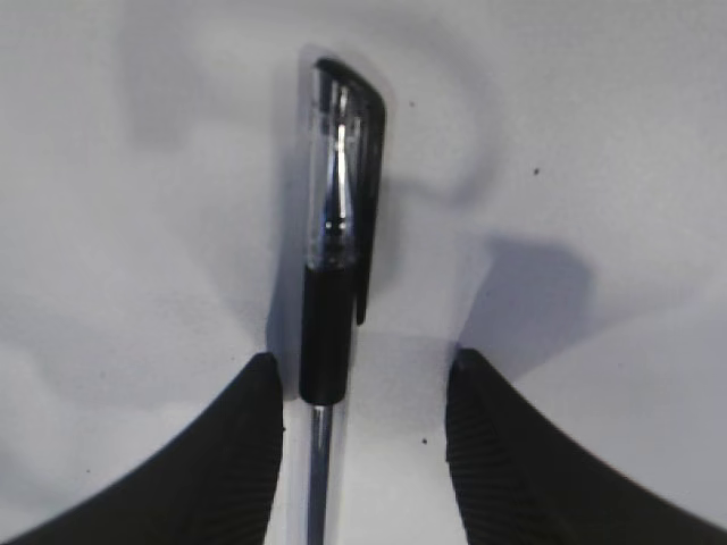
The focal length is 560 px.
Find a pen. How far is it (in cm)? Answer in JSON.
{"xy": [347, 108], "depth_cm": 9.6}
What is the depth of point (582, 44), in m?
0.096
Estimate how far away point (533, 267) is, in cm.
11.2
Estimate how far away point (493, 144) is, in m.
0.104
